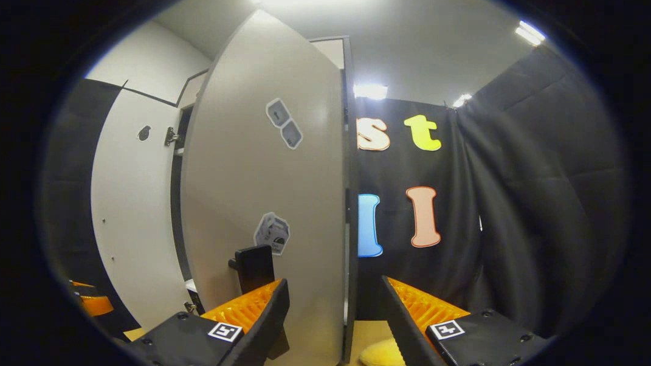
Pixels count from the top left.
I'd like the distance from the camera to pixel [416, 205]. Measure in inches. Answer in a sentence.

The estimated depth of pixel [416, 205] from the camera is 30.7 inches.

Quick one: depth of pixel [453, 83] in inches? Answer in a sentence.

Relative to the camera, pixel [453, 83] sits at a depth of 38.5 inches.

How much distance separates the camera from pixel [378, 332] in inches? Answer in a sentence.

The distance between the lens and pixel [378, 332] is 21.3 inches.

